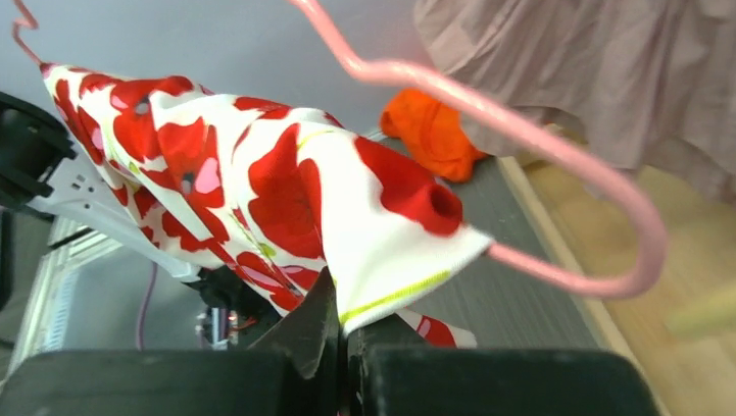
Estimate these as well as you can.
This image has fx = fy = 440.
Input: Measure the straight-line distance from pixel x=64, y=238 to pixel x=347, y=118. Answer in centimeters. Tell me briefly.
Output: roughly 71.6 centimeters
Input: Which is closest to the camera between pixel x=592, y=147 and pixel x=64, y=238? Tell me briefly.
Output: Pixel x=592, y=147, I think.
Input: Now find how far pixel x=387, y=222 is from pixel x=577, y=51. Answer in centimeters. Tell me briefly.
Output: It comes to 30.2 centimeters.
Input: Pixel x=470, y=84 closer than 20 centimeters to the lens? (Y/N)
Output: N
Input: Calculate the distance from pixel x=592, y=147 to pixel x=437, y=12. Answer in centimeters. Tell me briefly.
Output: My estimate is 17.2 centimeters.
